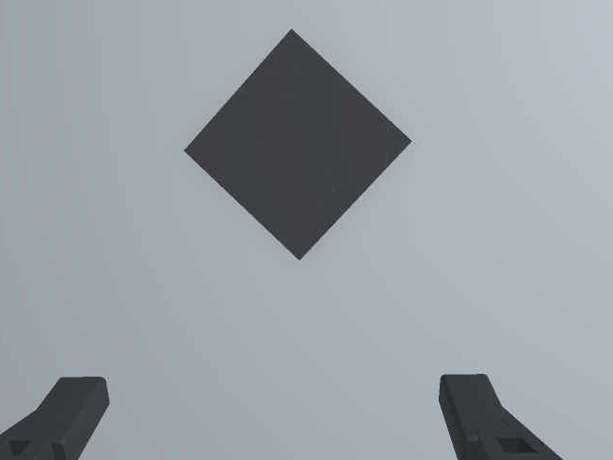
I want to know how far the tile at (297, 145) is from the camera. [mm] Answer: 259 mm
Now find how far the surface at (43, 48) is from the tile at (297, 145). [mm] Answer: 140 mm
Camera distance of the surface at (80, 164) in mm? Answer: 277 mm
What's the depth to the surface at (261, 158) in mm? Answer: 262 mm
I'm checking: the surface at (546, 117) further than 190 mm from the camera? Answer: yes
please estimate depth for the surface at (43, 48)
[mm] Answer: 276 mm
From the camera, how far is the surface at (337, 25) in mm? Answer: 258 mm
